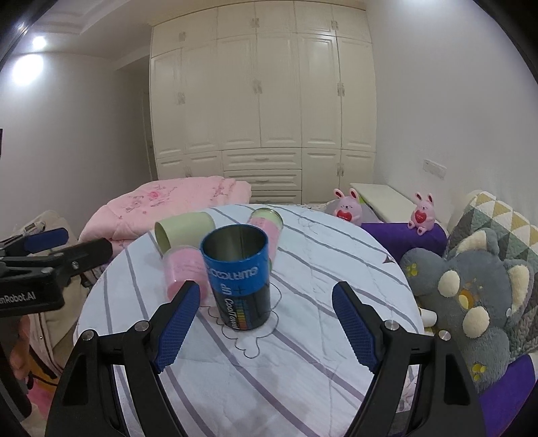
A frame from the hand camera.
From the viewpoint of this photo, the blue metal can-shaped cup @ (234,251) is 23.1 cm away.
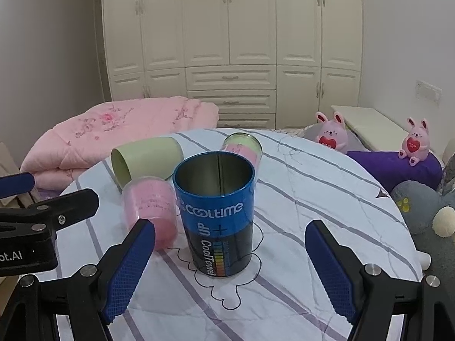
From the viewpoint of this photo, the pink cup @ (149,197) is 24.4 cm away.
